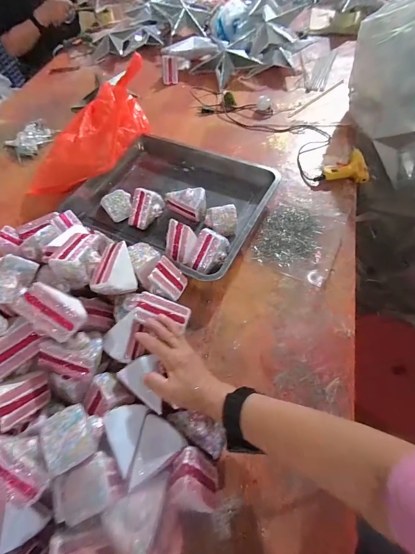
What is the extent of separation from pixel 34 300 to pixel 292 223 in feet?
1.738

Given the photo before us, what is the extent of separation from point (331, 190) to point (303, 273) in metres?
0.267

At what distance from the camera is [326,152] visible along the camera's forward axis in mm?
812

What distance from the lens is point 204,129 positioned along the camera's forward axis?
0.919 metres

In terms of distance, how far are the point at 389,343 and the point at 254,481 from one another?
0.771m

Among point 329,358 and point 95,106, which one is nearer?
point 329,358

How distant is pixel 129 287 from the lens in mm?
495

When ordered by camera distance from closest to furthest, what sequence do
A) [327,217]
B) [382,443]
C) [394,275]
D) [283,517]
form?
[382,443] → [283,517] → [327,217] → [394,275]

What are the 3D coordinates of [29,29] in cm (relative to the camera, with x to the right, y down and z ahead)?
(-90.2, -125.1, 138.4)

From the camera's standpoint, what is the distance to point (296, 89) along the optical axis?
0.984 metres

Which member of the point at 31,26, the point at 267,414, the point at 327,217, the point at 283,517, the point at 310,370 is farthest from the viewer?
the point at 31,26

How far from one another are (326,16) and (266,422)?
6.186 feet

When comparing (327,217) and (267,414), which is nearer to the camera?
(267,414)

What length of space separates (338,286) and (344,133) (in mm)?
536

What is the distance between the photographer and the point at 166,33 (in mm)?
1275

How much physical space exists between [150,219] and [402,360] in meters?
0.912

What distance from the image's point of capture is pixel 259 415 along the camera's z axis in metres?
0.356

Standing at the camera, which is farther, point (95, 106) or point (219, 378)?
point (95, 106)

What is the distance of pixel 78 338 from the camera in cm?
44.1

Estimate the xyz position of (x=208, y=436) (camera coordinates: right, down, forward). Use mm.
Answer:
(1, 228, 413)

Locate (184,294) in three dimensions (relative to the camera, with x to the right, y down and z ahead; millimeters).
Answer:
(-46, 34, 577)

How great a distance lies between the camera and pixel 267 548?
0.393 m

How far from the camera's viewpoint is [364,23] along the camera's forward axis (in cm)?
74.0
